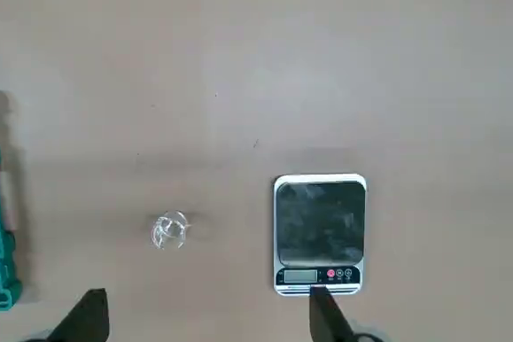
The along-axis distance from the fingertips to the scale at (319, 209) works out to 37.1 cm.
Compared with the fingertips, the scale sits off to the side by 14.4 cm right.
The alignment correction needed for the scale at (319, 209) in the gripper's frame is 14.4 cm right and 5.1 cm down.
